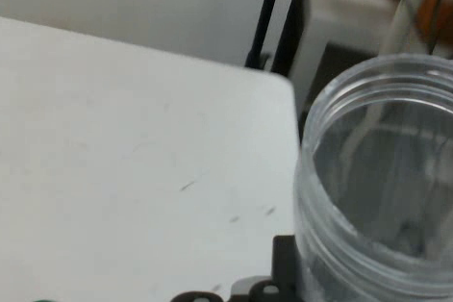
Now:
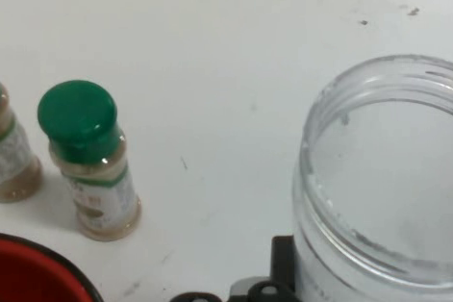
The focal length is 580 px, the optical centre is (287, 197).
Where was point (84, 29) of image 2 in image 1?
[20, 225]
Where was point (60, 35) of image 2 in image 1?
[0, 230]
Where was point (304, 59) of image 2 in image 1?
[192, 247]
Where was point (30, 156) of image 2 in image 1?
out of view
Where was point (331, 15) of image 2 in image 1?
[212, 211]
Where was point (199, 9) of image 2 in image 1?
[112, 206]
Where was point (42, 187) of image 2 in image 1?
out of view
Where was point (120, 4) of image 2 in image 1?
[49, 203]
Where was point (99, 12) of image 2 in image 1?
[32, 210]
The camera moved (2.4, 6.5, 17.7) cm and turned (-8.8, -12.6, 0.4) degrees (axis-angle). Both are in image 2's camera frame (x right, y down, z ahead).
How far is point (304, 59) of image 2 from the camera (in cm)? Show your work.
In image 1: (192, 247)
Lens distortion: small
Without the rotation = (192, 247) rotated by (8.8, 12.6, -0.4) degrees = (321, 158)
Parallax in y = 158 - 59 = 99 px
Pixels from centre = 158 - 197 = -39 px
Depth = (focal length * move down - pixels from centre * move ahead) / parallax = (580 * 6.5 - (-39) * 17.7) / 99 = (3770 - (-690.3)) / 99 = 4460.3 / 99 = 45.1 cm
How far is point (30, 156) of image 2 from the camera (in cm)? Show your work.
In image 1: out of view, so can't triangulate
Depth by eye ≈ 35.7 cm
